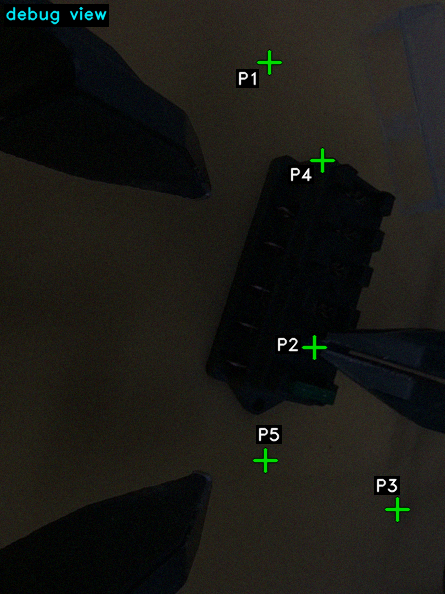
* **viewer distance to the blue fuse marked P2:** 13.3 cm.
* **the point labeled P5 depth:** 16.6 cm.
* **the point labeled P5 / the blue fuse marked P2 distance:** 6.2 cm.
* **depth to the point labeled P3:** 20.9 cm.
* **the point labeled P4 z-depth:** 14.8 cm.
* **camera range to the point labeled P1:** 15.9 cm.
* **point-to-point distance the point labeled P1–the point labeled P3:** 22.3 cm.
